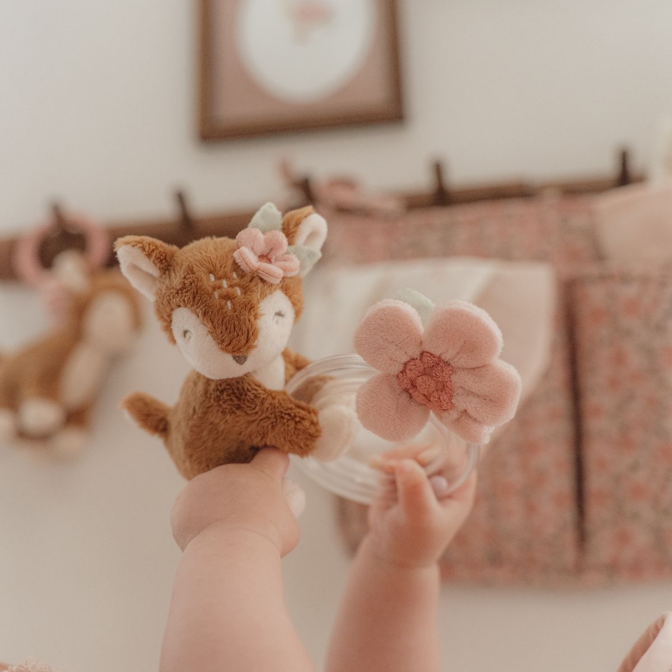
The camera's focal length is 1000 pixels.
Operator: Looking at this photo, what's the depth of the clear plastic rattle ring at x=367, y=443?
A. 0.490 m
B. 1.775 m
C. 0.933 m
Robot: A
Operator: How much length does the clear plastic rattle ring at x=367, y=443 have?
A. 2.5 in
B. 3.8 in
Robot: B
